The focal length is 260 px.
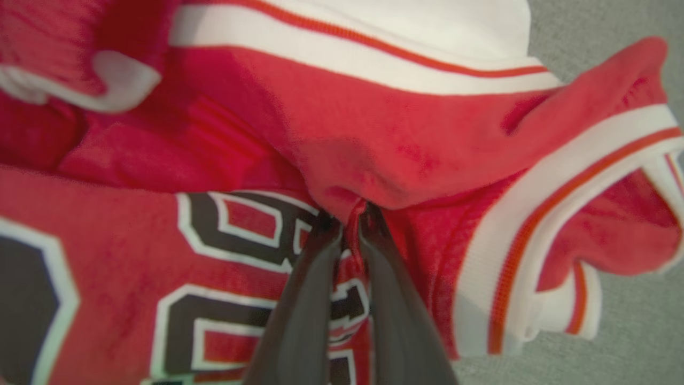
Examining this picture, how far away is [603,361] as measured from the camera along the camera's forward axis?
11.9 centimetres

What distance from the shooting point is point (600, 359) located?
119 mm

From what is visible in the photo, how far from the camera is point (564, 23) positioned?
123 millimetres

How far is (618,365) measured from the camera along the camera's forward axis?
120 millimetres

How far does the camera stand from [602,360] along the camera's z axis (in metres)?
0.119

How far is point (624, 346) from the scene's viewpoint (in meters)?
0.120

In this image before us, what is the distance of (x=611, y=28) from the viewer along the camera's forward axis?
5.02 inches

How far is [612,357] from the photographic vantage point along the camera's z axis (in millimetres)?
119
